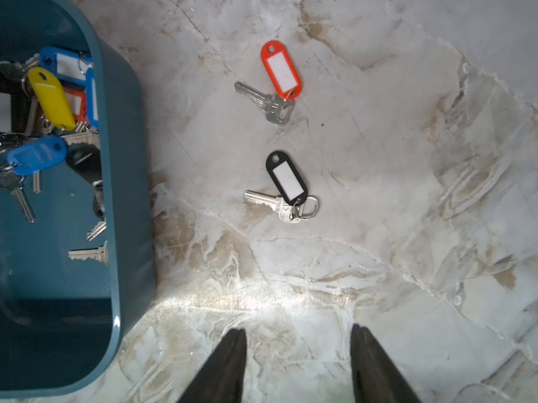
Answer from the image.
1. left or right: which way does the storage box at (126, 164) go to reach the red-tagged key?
right
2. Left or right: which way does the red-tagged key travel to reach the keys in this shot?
left
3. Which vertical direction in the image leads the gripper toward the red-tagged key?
up
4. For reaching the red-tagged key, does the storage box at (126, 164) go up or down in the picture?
up
